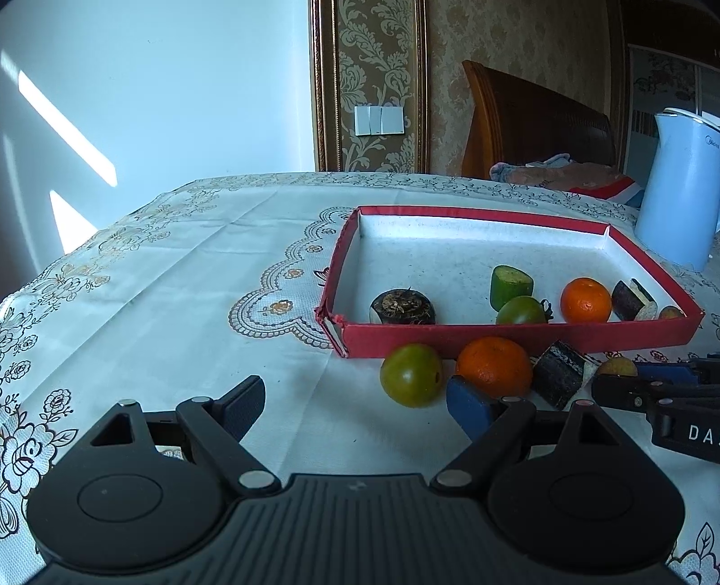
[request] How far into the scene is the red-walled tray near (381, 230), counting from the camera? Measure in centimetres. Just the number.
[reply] 35
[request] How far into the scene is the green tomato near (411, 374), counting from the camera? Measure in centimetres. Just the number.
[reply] 16
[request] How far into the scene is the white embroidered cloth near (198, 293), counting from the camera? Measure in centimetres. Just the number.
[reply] 28
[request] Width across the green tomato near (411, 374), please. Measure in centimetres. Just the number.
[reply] 3
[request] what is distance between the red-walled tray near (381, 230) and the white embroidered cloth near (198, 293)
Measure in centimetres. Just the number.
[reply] 19
